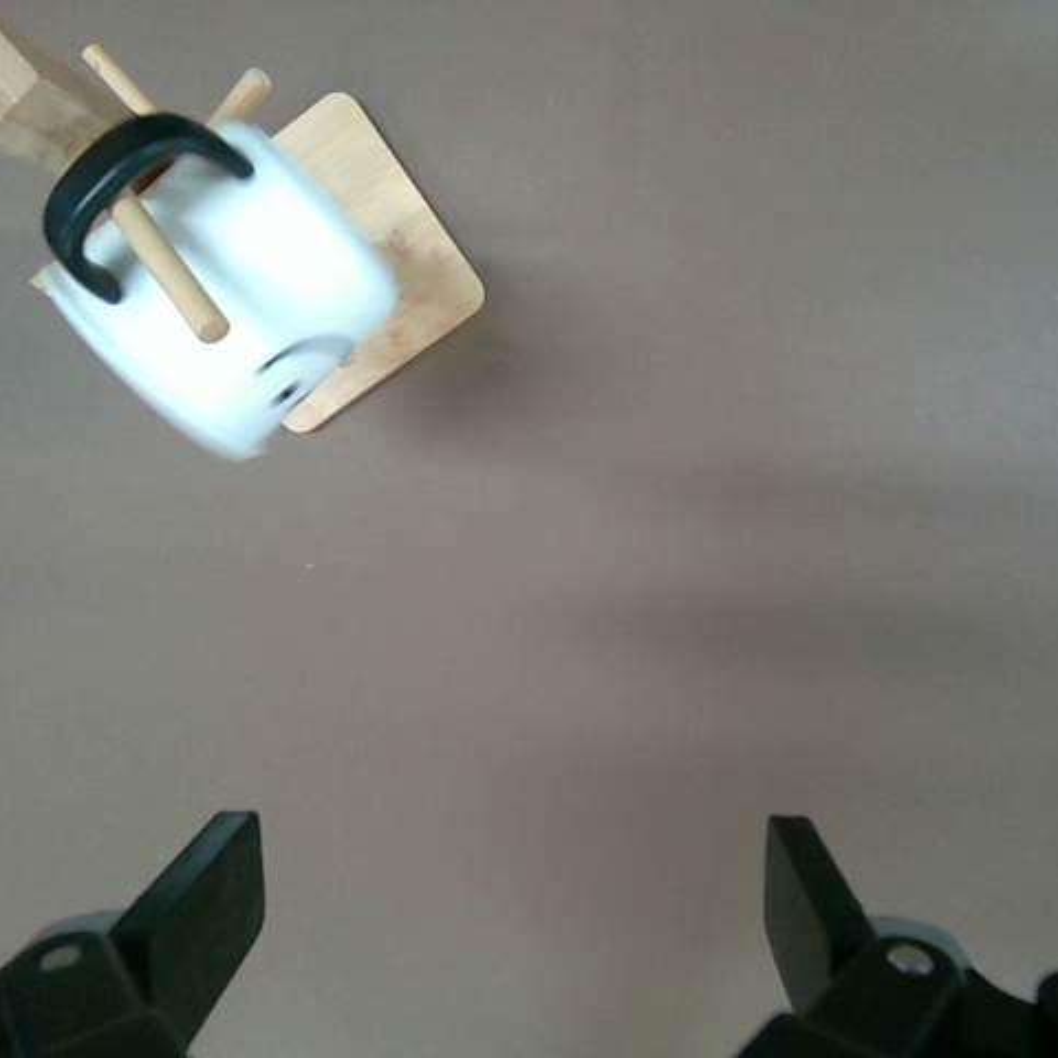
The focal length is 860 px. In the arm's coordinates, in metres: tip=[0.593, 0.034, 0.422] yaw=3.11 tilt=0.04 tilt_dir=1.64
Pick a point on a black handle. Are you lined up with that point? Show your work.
Black handle: pixel (148, 142)
Where the gripper would land: (552, 552)
Gap right in the picture: about -0.109 m
Gap up in the picture: about 0.169 m
Picture right, in the arm's axes = (cos(yaw), sin(yaw)) = (cos(3.11), sin(3.11)) = (-1.000, 0.032)
Picture up, in the arm's axes = (-sin(yaw), cos(yaw)) = (-0.032, -1.000)
Move = gap right * picture right + gap up * picture up = -0.109 * (-1.000, 0.032) + 0.169 * (-0.032, -1.000) = (0.104, -0.172) m
Goal = tip + move = (0.593, 0.034) + (0.104, -0.172) = (0.697, -0.138) m
Distance to move = sqrt(0.104^2 + (-0.172)^2) = 0.201 m
Lined up (within 0.02 m)? 0.201 >= 0.02, so no
